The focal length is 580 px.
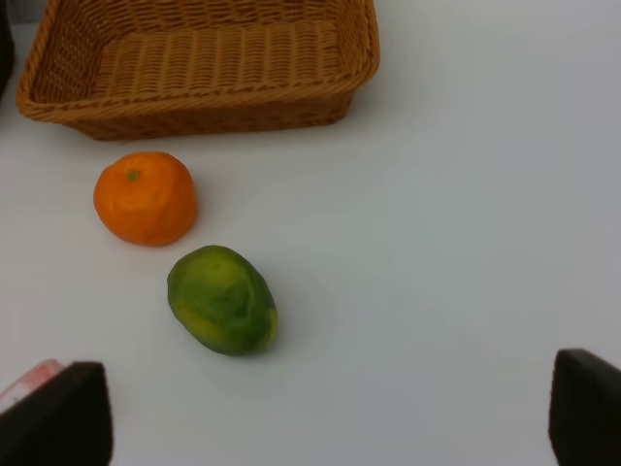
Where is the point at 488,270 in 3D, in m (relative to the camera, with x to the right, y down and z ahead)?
(0.129, 0.024, 0.423)

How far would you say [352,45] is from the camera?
513 millimetres

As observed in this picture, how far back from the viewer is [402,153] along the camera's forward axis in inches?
19.58

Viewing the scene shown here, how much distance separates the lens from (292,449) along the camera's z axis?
36.7cm

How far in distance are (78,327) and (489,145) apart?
0.356 m

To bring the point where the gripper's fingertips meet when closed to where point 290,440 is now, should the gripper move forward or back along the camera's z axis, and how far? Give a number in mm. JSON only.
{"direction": "forward", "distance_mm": 250}

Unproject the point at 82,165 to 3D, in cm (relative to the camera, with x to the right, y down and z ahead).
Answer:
(-20.4, -6.4, 53.0)

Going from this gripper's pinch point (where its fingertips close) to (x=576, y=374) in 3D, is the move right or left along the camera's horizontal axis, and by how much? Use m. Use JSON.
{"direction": "right", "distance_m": 0.044}

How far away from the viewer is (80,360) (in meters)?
0.418

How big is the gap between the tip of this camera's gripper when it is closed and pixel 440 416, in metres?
0.272

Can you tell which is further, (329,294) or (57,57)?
(57,57)

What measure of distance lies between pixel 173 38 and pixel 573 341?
0.464 m

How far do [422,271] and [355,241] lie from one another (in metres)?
0.057

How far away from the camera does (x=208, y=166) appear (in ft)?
1.684

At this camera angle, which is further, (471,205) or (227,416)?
(471,205)

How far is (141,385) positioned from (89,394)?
309 millimetres

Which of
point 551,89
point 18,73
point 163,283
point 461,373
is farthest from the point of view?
point 18,73

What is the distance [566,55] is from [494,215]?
0.661 ft

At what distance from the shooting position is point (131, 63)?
583 millimetres

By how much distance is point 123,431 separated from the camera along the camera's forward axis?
0.385m

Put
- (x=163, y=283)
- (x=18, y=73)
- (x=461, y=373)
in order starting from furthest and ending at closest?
(x=18, y=73) > (x=163, y=283) > (x=461, y=373)

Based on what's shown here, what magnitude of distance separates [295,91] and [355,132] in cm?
8.7

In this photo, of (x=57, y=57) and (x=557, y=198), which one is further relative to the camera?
(x=57, y=57)

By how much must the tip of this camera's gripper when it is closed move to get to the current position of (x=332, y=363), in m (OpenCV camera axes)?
(0.011, 0.055, 0.275)

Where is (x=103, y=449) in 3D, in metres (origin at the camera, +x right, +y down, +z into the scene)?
(-0.041, 0.042, 0.117)

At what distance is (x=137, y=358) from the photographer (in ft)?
1.356

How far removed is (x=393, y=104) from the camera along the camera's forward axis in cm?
53.3
